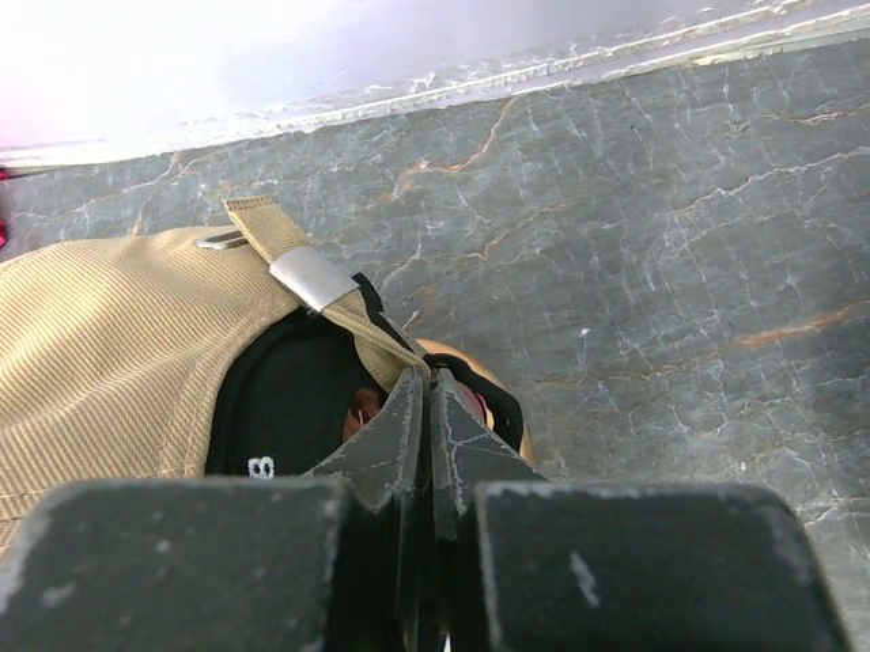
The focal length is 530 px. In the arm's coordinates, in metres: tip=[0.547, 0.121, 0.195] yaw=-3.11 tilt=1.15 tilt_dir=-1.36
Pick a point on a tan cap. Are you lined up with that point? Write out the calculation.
Tan cap: at (125, 332)
Where the gripper would land if lowered straight down: (540, 420)
Error right in the image ~ -0.062 m
Error up in the image ~ 0.011 m
Image right, in the arm's axes = (cos(yaw), sin(yaw)) = (cos(-3.11), sin(-3.11)) = (-1.000, -0.032)
Image up, in the arm's axes = (-sin(yaw), cos(yaw)) = (0.032, -1.000)
Move = error right * image right + error up * image up = -0.062 * (-1.000, -0.032) + 0.011 * (0.032, -1.000) = (0.062, -0.009) m
Goal = tip + move = (0.547, 0.121) + (0.062, -0.009) = (0.609, 0.112) m
Distance to move = sqrt(0.062**2 + (-0.009)**2) = 0.063 m
Lined up (within 0.02 m)? 0.063 >= 0.02, so no
